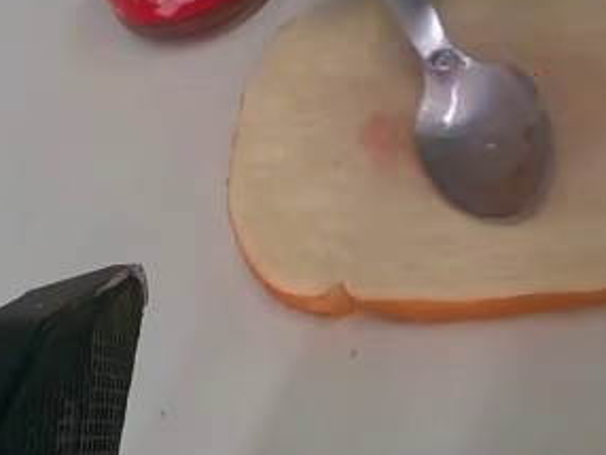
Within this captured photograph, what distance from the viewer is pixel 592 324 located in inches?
6.58

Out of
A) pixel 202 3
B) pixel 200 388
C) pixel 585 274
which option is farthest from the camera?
pixel 202 3

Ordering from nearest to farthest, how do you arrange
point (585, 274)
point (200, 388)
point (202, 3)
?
point (585, 274) → point (200, 388) → point (202, 3)

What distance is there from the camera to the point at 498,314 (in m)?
0.173

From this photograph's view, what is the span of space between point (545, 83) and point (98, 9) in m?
0.166

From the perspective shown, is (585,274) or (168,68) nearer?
(585,274)

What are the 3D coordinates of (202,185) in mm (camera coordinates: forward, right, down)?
(227, -27, -11)

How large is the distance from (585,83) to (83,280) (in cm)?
13.5

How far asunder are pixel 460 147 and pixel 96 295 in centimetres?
10.6

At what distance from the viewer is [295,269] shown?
189 mm

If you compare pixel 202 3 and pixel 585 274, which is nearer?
pixel 585 274

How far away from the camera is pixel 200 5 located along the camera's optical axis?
0.831ft

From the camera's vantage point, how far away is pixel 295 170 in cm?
20.4

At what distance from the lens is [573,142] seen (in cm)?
18.2

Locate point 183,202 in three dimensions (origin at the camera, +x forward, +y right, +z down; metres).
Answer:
(0.226, -0.032, -0.007)

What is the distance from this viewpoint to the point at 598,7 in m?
0.202

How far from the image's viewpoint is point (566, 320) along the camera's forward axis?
0.169 metres

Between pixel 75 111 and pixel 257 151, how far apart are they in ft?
0.263

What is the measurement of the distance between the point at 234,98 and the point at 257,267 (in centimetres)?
6.9

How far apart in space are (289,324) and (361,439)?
3.4 cm

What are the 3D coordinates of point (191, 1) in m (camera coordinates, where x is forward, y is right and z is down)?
(0.251, -0.033, -0.067)

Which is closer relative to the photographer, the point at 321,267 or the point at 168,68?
the point at 321,267

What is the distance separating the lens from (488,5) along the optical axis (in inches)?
8.47
